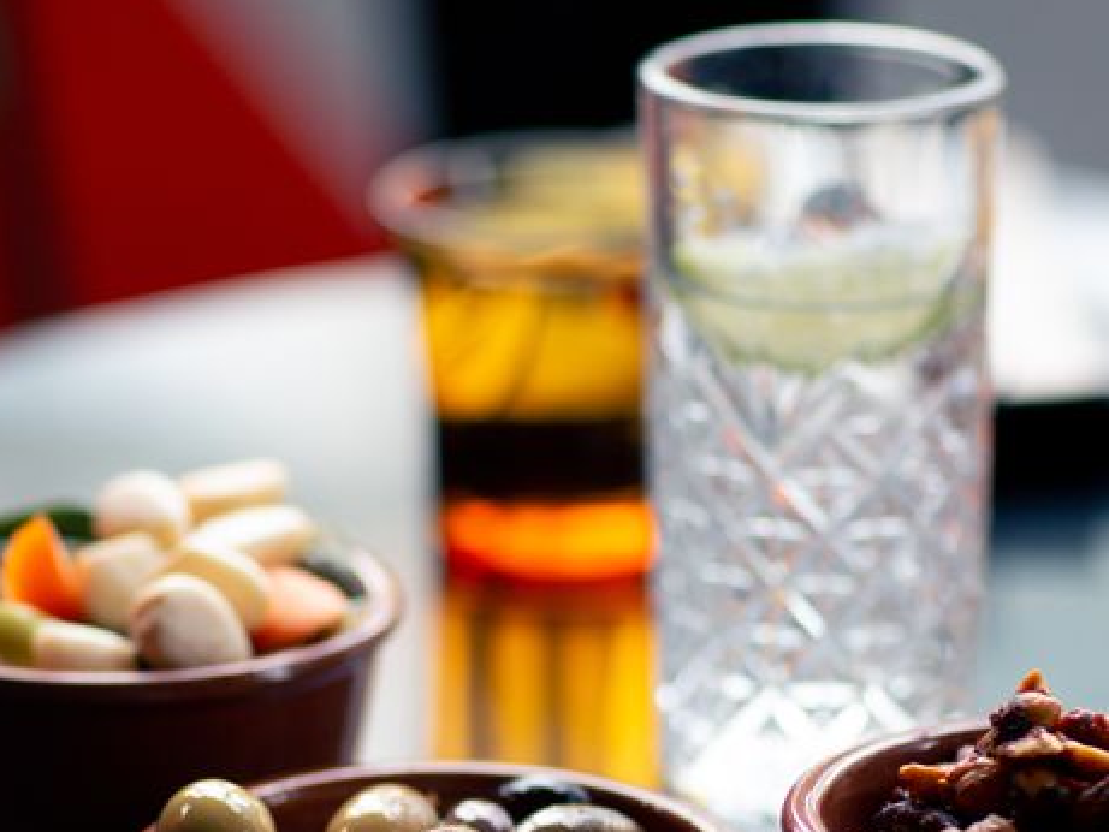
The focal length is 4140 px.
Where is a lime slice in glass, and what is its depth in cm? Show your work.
Location: (819, 294)
Opposite edges: (681, 299), (956, 289)
Span in pixels = sqrt((956 - 681)^2 + (299 - 289)^2) = 275 px
True span ≈ 5.4 cm
Depth = focal length * true span / span in pixels = 4140 * 5.4 / 275 = 81.3 cm
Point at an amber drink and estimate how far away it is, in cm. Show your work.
Location: (530, 347)
Opposite edges: (506, 140), (559, 578)
Span in pixels = sqrt((559 - 506)^2 + (578 - 140)^2) = 441 px
True span ≈ 10.1 cm
Depth = focal length * true span / span in pixels = 4140 * 10.1 / 441 = 94.8 cm
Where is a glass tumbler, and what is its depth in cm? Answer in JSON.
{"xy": [811, 390], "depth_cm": 83.2}
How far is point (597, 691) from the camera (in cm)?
90.0
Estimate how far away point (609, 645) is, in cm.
92.8
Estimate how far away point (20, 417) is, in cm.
112.2
